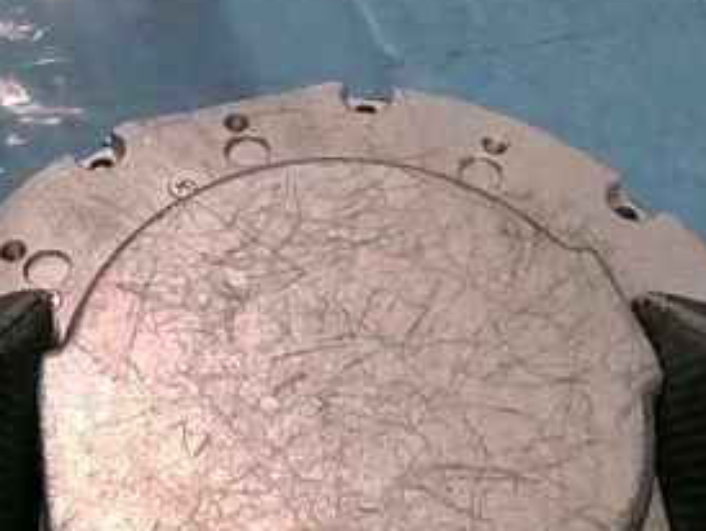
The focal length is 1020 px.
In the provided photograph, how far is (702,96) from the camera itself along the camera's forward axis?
0.196m

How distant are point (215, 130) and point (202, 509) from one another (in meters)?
0.050

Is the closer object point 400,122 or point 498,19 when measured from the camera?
point 400,122

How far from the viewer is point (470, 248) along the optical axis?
4.08 inches

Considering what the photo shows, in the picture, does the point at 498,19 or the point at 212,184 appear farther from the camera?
the point at 498,19

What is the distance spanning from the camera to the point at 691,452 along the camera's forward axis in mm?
92

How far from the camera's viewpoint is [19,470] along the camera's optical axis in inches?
3.30

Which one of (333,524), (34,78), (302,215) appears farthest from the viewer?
(34,78)

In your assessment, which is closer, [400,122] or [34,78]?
[400,122]

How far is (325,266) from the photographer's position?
10.0 centimetres

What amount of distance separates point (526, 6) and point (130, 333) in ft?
0.462

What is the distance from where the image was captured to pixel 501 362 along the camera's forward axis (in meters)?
0.096

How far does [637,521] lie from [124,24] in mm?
143

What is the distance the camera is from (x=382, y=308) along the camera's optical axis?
3.85 inches

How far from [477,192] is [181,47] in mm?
101

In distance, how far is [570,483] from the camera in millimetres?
89

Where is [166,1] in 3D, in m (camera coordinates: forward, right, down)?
(0.200, -0.037, -0.053)

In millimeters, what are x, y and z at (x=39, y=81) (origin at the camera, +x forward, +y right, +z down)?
(182, -58, -34)

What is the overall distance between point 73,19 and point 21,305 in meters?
0.116

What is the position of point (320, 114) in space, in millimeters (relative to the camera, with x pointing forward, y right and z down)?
(121, -4, -18)

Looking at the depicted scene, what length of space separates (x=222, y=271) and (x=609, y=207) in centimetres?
4.5

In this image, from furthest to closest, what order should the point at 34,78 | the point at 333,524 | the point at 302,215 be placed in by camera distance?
the point at 34,78, the point at 302,215, the point at 333,524

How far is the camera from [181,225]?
102 millimetres
